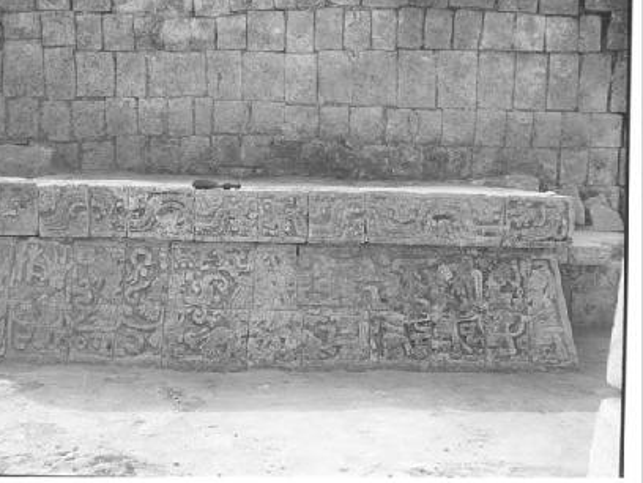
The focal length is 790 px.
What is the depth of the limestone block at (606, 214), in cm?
588.3
